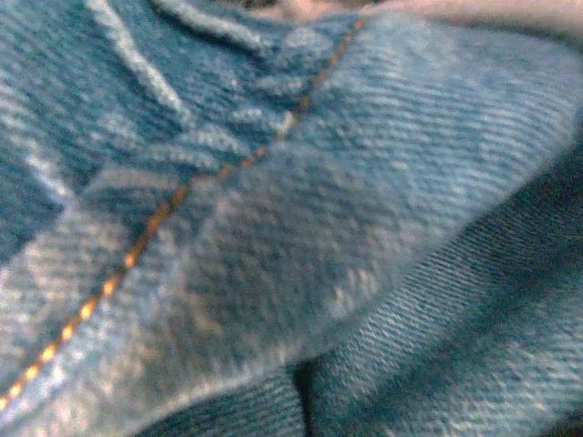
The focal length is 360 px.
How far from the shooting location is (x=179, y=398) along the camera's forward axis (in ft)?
0.20

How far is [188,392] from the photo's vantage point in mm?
61
